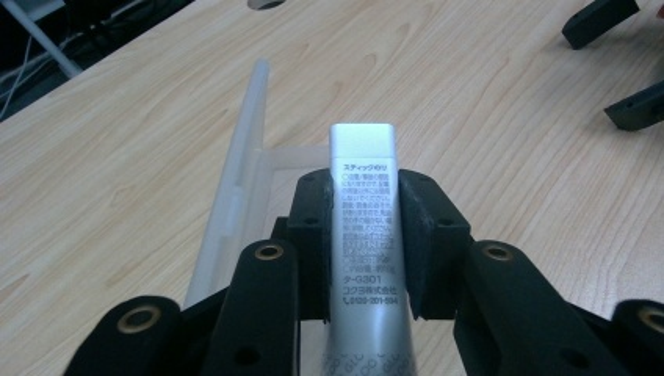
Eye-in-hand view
[request] Give the pixel coordinates of a glue stick.
[reply] (x=364, y=235)
[request] From where this photo was taken, how far away is the spot at pixel (x=221, y=137) (mm)?
[reply] Roughly 262 mm.
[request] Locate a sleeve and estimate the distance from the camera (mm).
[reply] There isn't a sleeve in this view.
